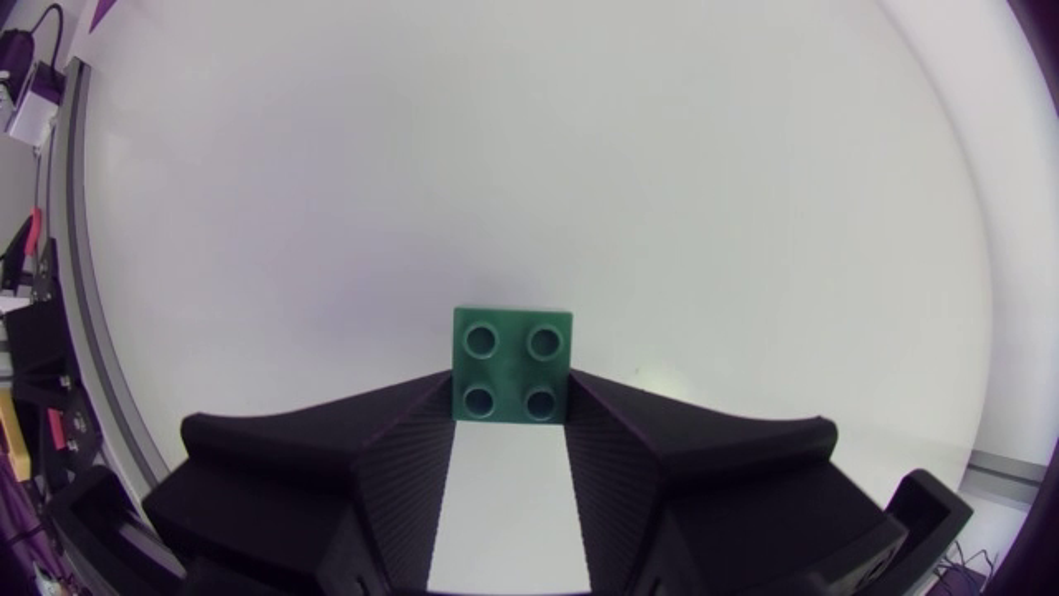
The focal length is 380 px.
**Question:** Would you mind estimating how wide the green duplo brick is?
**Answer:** 3.2 cm

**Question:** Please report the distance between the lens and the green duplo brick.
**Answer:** 9.9 cm

